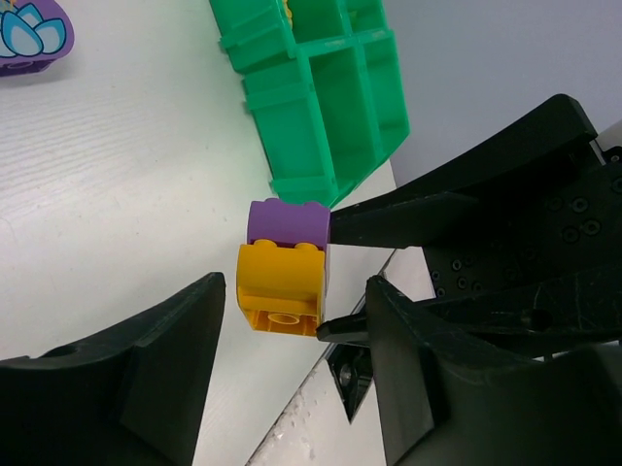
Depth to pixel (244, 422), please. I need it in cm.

36.9 centimeters

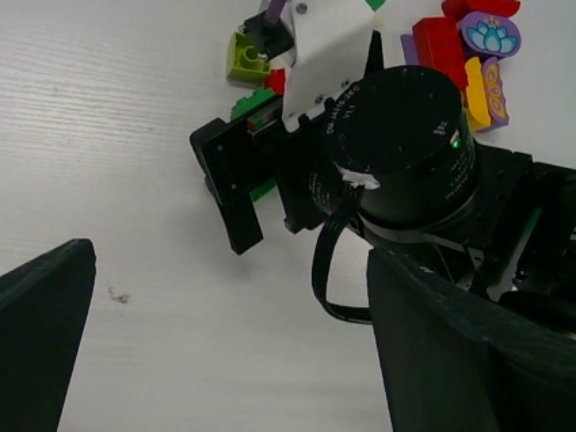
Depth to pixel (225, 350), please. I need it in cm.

40.3 centimeters

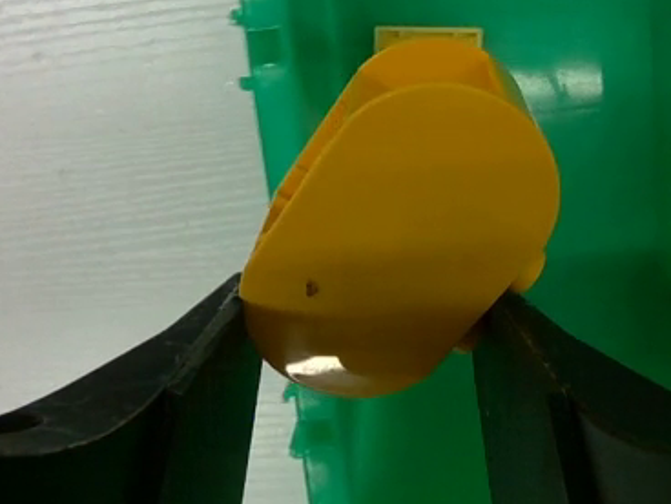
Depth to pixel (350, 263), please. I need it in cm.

11.8 centimeters

